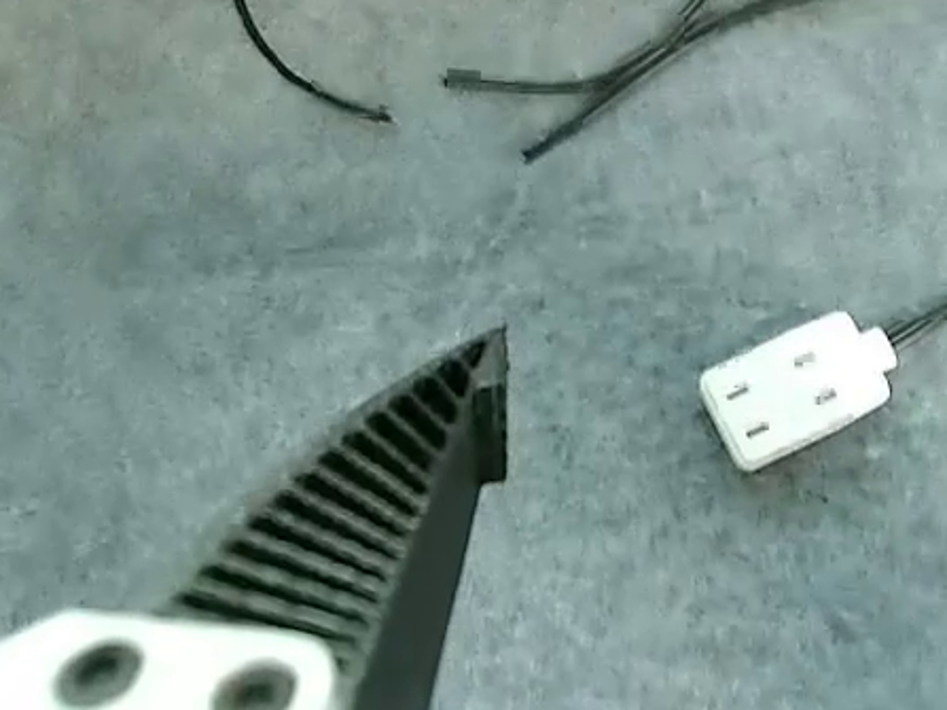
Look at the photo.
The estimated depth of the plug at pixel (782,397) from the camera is 10.8 in.
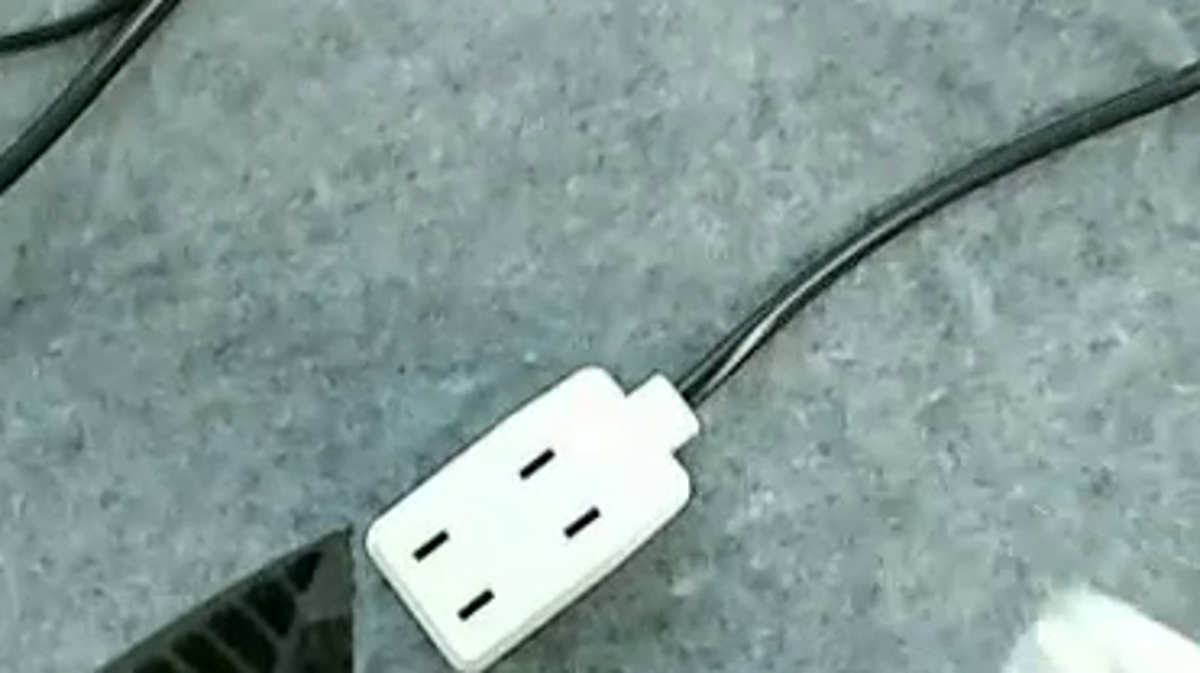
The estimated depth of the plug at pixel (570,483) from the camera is 9.2 in.
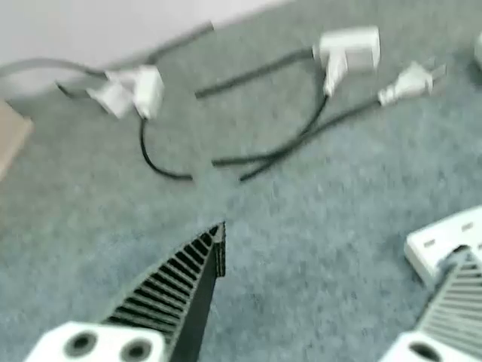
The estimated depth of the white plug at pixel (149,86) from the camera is 14.4 in.
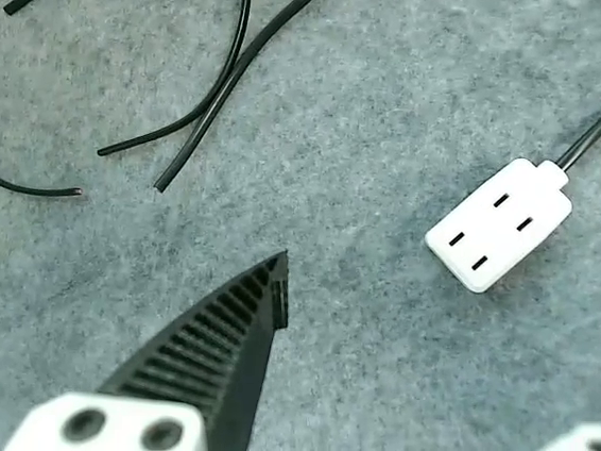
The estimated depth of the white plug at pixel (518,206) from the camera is 6.9 in.
